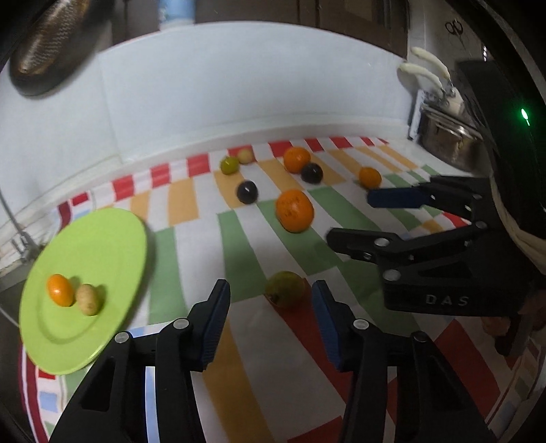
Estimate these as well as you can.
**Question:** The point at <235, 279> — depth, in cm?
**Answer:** 17.5 centimeters

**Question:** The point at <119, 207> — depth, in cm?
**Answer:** 26.0 centimeters

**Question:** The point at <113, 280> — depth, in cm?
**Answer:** 16.0 centimeters

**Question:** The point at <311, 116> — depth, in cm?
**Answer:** 37.1 centimeters

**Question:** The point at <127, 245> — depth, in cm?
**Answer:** 18.4 centimeters

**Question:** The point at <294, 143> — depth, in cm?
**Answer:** 36.8 centimeters

